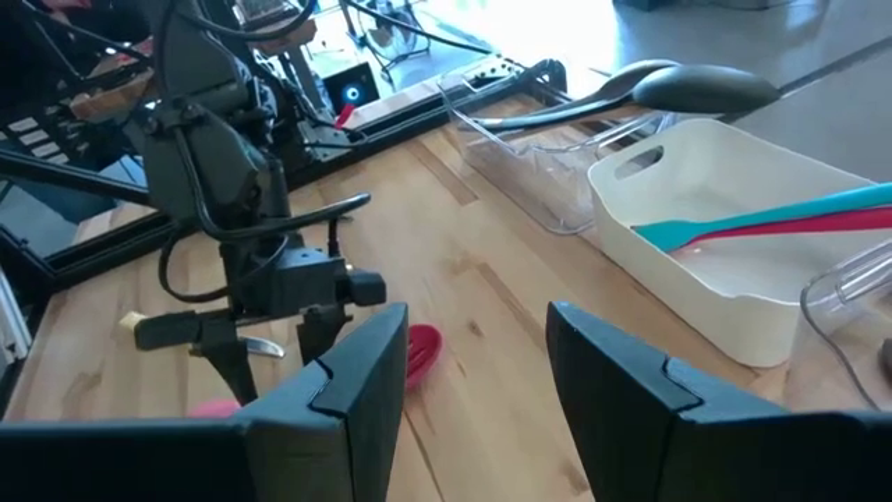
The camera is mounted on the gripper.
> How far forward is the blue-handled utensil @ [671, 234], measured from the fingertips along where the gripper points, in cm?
Around 27.1 centimeters forward.
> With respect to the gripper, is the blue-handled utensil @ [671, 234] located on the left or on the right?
The answer is right.
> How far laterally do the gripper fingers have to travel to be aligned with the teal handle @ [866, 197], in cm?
Estimate: 27.1 centimeters to the right.
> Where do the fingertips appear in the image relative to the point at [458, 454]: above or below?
The fingertips appear above the point at [458, 454] in the image.
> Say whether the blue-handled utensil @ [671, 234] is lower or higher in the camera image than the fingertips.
In the camera image, the blue-handled utensil @ [671, 234] appears higher than the fingertips.
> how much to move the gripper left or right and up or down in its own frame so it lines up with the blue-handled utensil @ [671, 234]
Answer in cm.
Go 18.4 centimeters to the right and 7.0 centimeters down.
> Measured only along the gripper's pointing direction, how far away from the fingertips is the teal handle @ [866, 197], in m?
Roughly 0.198 meters.
